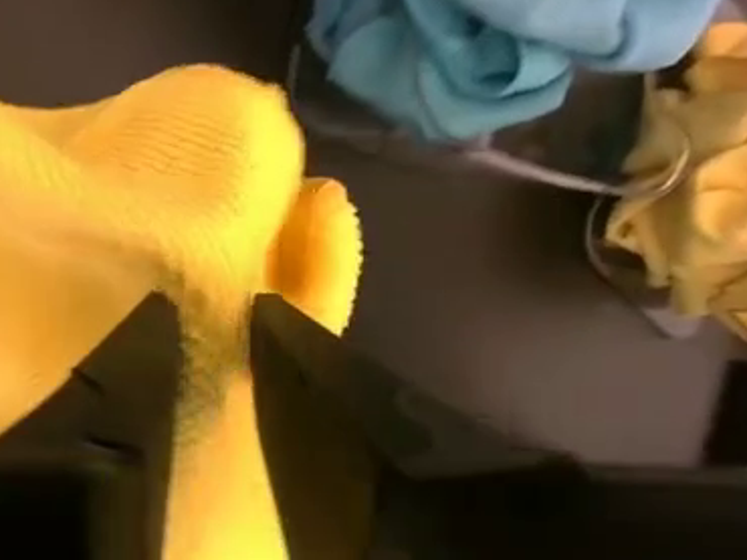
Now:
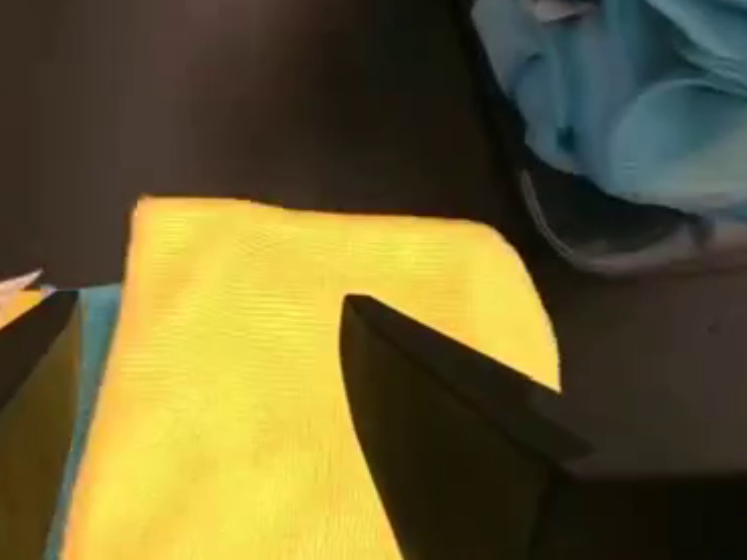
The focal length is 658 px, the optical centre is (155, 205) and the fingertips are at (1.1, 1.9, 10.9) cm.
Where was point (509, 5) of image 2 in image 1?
out of view
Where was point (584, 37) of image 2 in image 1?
out of view
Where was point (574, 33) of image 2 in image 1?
out of view
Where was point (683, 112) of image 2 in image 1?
[391, 42]
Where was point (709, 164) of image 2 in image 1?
[387, 80]
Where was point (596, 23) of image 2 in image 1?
out of view
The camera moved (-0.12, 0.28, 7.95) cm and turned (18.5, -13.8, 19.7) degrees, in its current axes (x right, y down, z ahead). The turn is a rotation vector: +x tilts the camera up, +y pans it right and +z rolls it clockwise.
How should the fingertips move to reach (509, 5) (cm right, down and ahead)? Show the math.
Same point in image 1: out of view, so can't triangulate
Estimated depth ≈ 24.2 cm
Right of the camera ≈ 13.2 cm
Down from the camera ≈ -7.5 cm
From the fingertips = (right, down, depth) - fingertips = (13.2, -7.5, 24.2) - (1.1, 1.9, 10.9) = (12.1, -9.4, 13.3) cm
Would the fingertips close on that exact spot? no
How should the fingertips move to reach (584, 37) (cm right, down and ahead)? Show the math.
Same point in image 1: out of view, so can't triangulate
Estimated depth ≈ 20.8 cm
Right of the camera ≈ 13.7 cm
Down from the camera ≈ -5.4 cm
From the fingertips = (right, down, depth) - fingertips = (13.7, -5.4, 20.8) - (1.1, 1.9, 10.9) = (12.6, -7.3, 9.9) cm
Would the fingertips close on that exact spot? no
